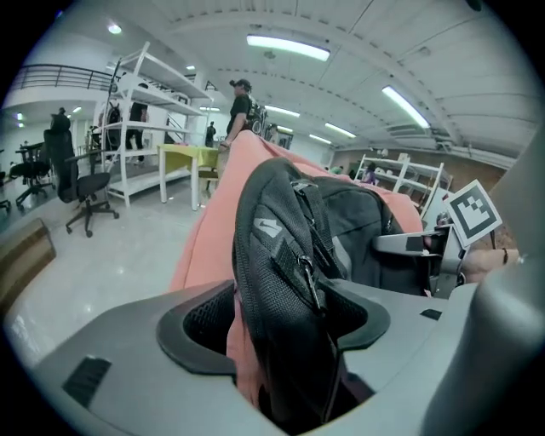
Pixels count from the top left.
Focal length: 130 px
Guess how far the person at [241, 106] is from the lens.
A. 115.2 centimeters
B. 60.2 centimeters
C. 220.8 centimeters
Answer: A.
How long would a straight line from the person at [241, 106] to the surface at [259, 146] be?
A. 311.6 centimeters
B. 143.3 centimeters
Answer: B.
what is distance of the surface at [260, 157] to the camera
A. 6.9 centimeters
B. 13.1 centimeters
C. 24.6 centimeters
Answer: C.
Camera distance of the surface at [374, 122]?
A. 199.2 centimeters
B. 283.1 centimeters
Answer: B.
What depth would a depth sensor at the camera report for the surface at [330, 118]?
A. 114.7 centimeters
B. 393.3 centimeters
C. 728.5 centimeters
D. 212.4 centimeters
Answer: B.
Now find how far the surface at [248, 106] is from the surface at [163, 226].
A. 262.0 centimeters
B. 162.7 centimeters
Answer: B.
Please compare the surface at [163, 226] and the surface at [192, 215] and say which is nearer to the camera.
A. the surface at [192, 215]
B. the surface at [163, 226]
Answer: B.
